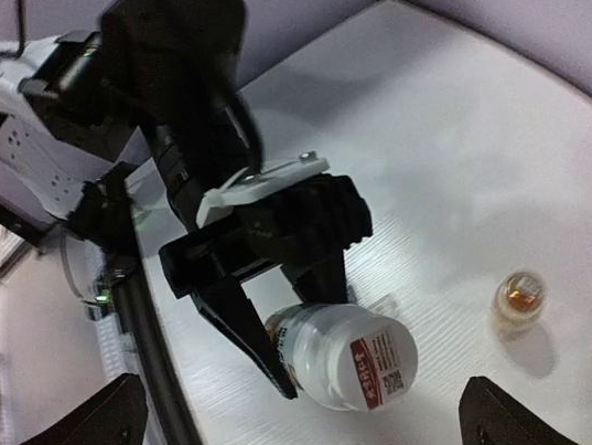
closer one (point [391, 349], point [185, 364]): point [391, 349]
point [87, 23] depth: 54.2cm
depth excess of point [467, 109] over point [249, 263]: 30.5cm
farther from lens, point [114, 371] or point [85, 149]: point [114, 371]
